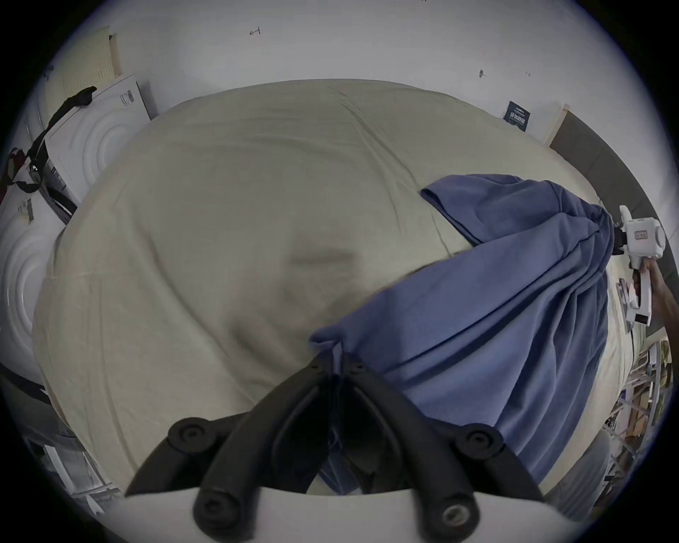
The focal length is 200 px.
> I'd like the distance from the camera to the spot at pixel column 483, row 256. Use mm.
141 mm, roughly.
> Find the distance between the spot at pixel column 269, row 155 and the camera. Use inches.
7.6 in, roughly.
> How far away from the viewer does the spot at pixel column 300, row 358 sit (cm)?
Somewhere near 10.5 cm.
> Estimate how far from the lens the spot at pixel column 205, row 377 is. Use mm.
The spot at pixel column 205, row 377 sits about 95 mm away.
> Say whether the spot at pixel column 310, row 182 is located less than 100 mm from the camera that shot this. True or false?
False
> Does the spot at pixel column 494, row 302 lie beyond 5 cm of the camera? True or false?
True
